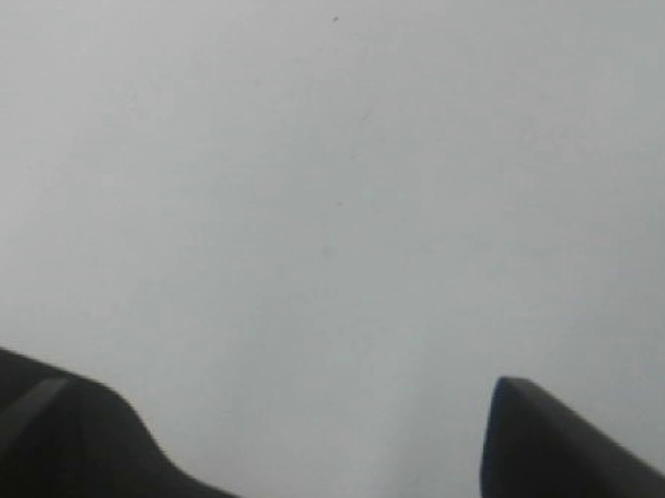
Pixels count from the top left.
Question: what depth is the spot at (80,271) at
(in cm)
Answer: Its depth is about 35.0 centimeters.

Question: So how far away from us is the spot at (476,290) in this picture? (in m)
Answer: Looks like 0.344 meters.

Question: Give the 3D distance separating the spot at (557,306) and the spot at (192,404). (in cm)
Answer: I'd say 16.9 centimeters.

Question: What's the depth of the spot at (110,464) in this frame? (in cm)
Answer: 32.4 centimeters or so.

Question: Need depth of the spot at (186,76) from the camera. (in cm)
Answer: Looks like 38.4 centimeters.

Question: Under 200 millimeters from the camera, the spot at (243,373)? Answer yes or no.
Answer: no

